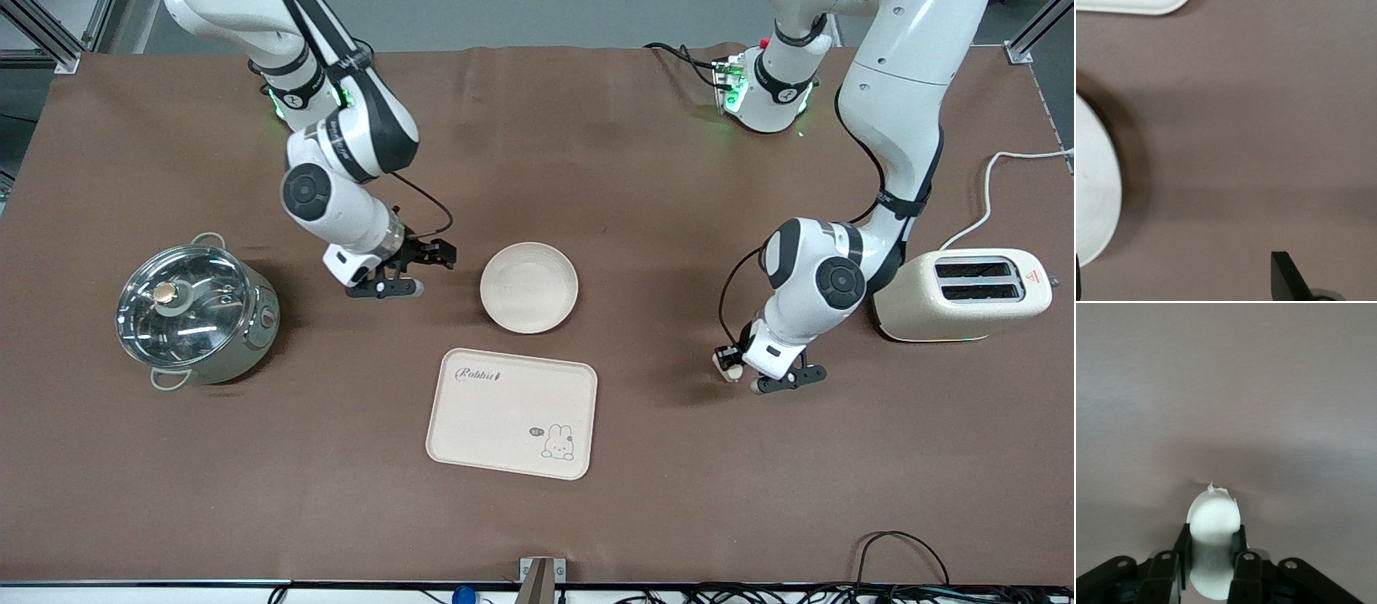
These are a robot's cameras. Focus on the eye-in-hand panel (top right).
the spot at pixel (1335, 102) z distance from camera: 24 cm
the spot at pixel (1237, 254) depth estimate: 28 cm
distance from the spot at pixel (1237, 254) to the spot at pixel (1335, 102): 15 cm
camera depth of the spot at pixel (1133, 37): 24 cm
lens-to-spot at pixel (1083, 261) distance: 28 cm
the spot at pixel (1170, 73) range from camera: 24 cm
